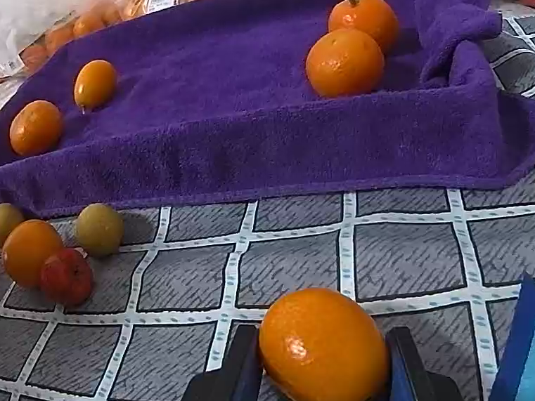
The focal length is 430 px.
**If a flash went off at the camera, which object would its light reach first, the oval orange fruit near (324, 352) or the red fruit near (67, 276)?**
the oval orange fruit

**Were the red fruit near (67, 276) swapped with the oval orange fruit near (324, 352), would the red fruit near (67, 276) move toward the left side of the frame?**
no

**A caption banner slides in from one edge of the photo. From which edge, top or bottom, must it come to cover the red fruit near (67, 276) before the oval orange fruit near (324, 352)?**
top

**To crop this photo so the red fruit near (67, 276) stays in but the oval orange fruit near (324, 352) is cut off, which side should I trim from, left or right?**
right

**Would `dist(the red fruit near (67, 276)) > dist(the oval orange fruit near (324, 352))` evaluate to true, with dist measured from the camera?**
yes

